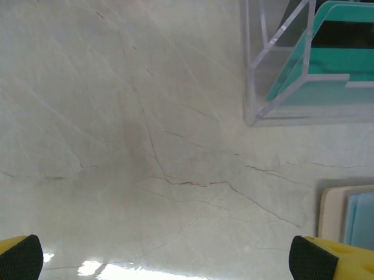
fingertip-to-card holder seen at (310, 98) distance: 0.108 metres
